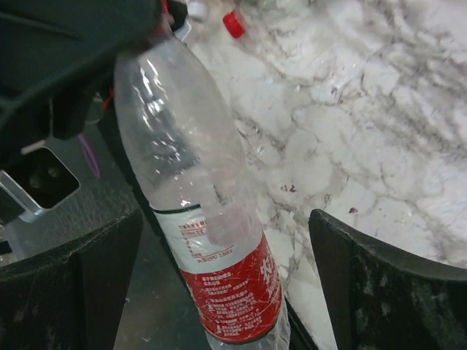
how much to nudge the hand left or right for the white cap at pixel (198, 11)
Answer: 4.2 cm to the left.
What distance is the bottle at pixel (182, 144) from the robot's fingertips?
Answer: 4.4 cm.
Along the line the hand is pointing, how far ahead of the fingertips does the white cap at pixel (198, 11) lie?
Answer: 33.3 cm.
